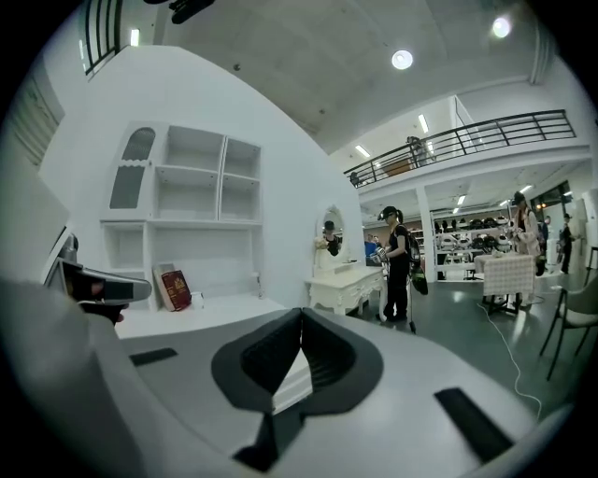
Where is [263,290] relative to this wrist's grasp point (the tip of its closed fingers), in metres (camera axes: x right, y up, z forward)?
(-0.271, -0.322, 0.852)

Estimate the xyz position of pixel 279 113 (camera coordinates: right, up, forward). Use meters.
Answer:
(-0.284, 1.621, 1.458)

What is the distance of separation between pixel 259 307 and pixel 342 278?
90.5cm

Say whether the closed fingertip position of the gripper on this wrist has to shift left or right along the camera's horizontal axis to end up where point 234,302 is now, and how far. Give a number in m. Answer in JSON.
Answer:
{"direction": "left", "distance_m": 0.444}

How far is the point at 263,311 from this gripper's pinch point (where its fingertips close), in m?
0.732

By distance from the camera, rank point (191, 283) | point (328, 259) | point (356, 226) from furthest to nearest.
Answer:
point (356, 226) > point (328, 259) > point (191, 283)

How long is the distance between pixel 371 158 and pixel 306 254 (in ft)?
17.703

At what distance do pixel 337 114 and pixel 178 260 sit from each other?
19.699 feet

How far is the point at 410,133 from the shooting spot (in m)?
3.540

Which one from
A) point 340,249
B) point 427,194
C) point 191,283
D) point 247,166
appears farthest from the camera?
point 427,194

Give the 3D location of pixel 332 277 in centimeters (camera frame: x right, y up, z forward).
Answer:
(32.2, -41.6, 144.8)

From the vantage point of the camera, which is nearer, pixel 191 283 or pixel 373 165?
pixel 191 283

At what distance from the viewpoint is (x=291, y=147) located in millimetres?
1512

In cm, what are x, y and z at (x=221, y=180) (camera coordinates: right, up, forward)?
(-51.8, 37.7, 80.6)

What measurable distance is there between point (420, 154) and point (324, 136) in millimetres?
3432

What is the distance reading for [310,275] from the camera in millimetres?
1527

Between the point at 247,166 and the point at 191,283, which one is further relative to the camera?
the point at 247,166

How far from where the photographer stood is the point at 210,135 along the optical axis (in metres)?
0.768

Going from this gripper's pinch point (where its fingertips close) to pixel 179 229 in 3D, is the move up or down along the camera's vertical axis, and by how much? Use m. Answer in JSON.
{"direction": "up", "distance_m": 0.120}

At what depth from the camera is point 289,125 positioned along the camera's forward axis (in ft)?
5.048

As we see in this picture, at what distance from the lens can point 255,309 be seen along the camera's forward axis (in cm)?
74.0

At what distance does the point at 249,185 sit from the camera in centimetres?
102.0

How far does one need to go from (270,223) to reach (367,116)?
5046 millimetres

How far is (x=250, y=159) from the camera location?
3.711 feet

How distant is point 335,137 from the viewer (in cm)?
446.8

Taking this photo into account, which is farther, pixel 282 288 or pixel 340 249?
pixel 340 249

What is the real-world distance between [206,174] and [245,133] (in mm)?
710
